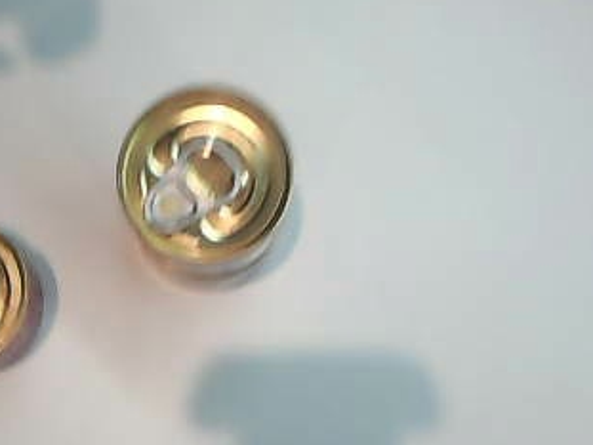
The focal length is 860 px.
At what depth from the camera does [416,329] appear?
0.336 meters

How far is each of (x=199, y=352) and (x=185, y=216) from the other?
0.082 metres

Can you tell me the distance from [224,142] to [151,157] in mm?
23

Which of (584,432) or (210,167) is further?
(584,432)

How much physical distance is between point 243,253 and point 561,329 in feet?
0.477

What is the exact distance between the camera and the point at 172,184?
0.864ft

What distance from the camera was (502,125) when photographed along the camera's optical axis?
1.160ft

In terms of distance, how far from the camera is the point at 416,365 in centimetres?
33.4

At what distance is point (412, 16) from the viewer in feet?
1.169

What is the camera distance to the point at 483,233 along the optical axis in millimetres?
346

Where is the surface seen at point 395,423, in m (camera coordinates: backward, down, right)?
(-0.329, 0.076, 0.038)

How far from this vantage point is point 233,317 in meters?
0.330

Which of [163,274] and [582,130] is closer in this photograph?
[163,274]

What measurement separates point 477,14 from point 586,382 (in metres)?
0.149

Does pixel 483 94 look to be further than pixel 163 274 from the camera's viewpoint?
Yes

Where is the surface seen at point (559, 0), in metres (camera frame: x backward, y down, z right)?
(-0.364, -0.086, 0.103)

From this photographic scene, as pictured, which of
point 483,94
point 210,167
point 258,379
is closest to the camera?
point 210,167

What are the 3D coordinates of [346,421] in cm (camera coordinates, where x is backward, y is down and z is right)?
(-32.7, 7.5, 1.9)

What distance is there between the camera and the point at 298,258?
1.103 feet

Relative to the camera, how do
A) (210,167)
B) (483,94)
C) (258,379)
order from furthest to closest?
(483,94) → (258,379) → (210,167)

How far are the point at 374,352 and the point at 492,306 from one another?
49mm

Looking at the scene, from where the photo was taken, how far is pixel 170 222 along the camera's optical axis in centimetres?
26.2

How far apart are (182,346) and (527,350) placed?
13.2 cm
